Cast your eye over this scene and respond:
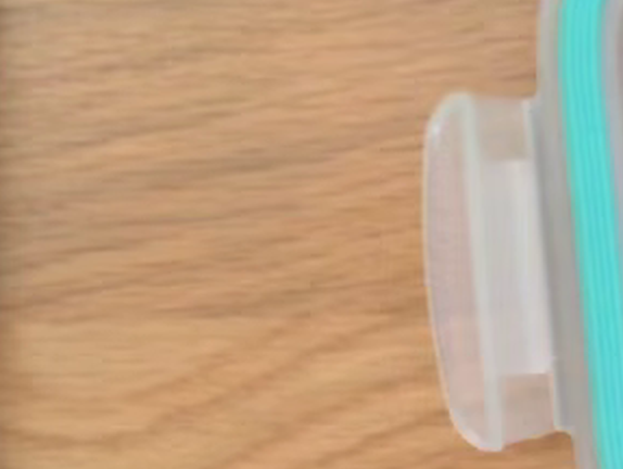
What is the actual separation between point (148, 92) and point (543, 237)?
0.06 metres

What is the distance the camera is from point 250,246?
0.652 ft

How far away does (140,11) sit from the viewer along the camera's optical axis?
20.1cm

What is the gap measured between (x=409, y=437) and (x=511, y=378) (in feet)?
0.08

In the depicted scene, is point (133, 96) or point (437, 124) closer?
point (437, 124)

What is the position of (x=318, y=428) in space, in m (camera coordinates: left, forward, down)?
(-0.001, 0.197, 0.029)

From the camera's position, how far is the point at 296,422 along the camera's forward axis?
0.20 m

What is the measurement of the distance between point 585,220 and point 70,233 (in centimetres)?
7.7

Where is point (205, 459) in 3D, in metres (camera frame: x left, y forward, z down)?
(0.016, 0.198, 0.033)

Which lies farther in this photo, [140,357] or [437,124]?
[140,357]

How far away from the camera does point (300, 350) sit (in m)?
0.20

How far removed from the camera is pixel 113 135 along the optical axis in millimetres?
201

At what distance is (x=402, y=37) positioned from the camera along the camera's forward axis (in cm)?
19.7

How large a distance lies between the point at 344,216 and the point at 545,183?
1.23 inches

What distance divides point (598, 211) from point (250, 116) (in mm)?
54

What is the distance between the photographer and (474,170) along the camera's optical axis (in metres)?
0.18

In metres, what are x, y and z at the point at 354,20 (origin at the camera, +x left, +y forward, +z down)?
(-0.007, 0.198, -0.033)

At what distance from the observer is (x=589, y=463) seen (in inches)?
7.33

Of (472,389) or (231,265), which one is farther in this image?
(231,265)

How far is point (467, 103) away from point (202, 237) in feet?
0.15

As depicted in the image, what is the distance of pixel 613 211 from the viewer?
187 millimetres
